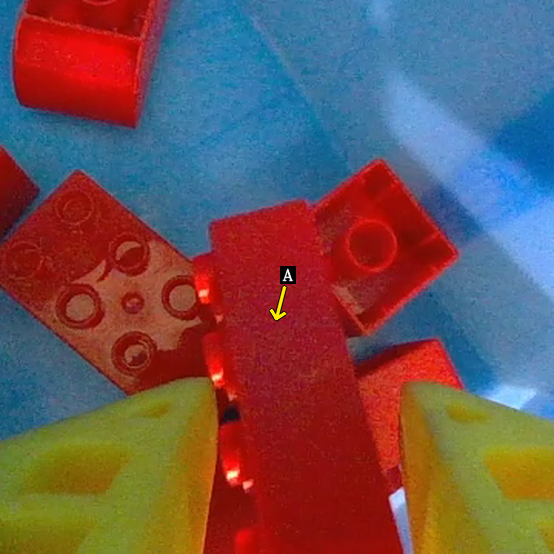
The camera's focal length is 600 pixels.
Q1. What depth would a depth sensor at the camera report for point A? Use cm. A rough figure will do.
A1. 9 cm

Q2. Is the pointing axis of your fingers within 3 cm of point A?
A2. Yep

